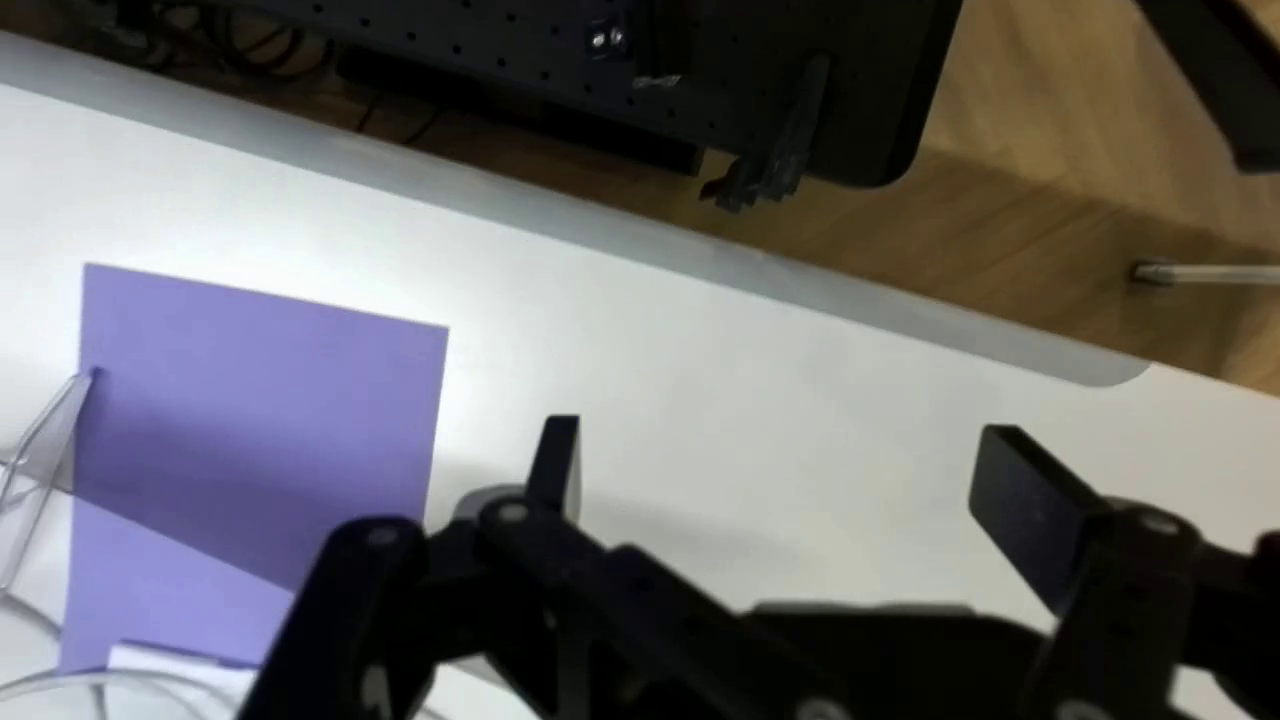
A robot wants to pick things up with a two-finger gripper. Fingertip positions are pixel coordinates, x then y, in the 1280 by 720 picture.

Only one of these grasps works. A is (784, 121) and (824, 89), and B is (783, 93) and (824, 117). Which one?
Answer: B

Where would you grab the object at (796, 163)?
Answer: [[770, 119], [821, 140]]

